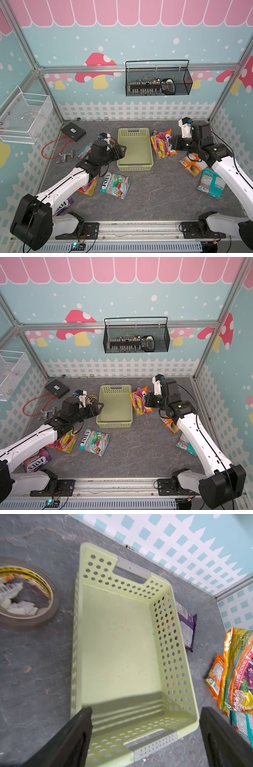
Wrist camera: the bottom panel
what's the side-to-side gap from the fingers to the tape roll seen at (14, 595) 18.7 cm left.
Seen from my wrist camera, is the tape roll seen at (14, 595) above or below my line, and how far? 4.5 cm up.
find the forward offset of the tape roll seen at (14, 595) from the fingertips along the tool axis 14.4 cm.
